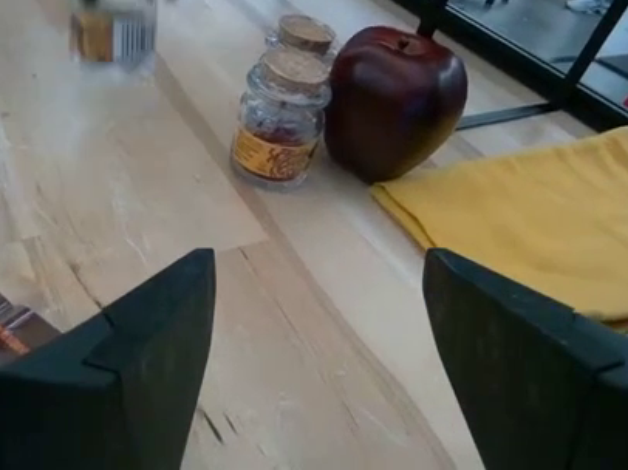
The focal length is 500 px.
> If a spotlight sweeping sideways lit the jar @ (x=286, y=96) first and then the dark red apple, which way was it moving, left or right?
Right.
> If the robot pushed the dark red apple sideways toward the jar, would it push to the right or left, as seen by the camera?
Left.
